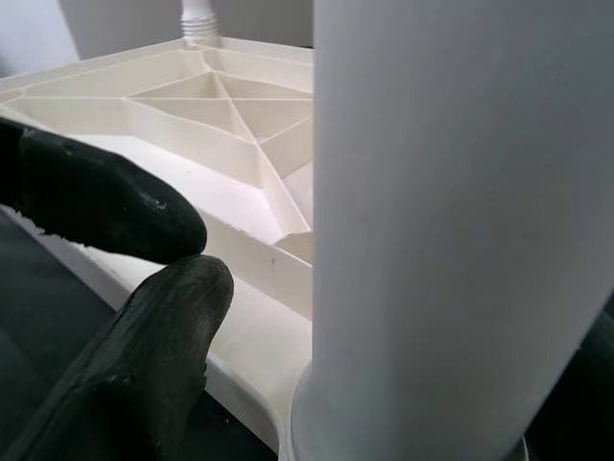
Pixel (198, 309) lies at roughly 7 cm from the camera.
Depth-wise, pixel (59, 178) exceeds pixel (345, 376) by 3 cm.
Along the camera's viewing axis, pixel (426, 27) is 3 cm out.
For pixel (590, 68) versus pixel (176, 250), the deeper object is pixel (176, 250).
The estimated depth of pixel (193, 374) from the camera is 7 cm.
